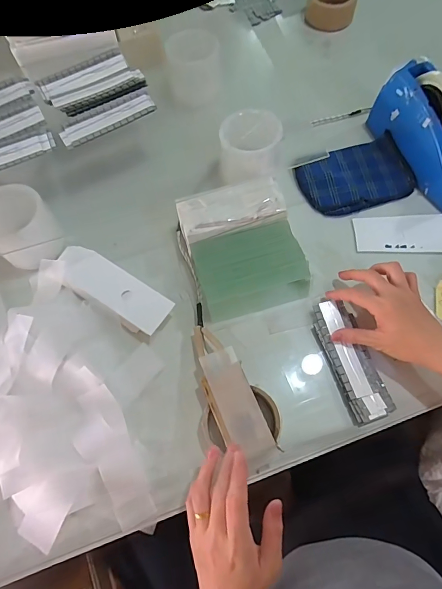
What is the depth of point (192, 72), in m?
0.579
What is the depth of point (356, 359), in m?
0.466
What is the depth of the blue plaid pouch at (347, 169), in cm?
58.5
